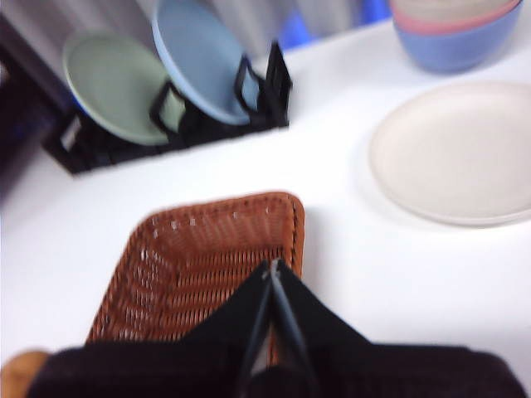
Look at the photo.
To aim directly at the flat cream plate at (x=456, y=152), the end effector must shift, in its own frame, down.
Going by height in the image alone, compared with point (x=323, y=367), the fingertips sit higher.
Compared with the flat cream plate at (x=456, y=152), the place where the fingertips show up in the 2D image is lower.
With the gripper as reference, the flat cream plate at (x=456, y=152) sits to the right.
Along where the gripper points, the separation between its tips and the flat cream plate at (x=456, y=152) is 29.3 centimeters.
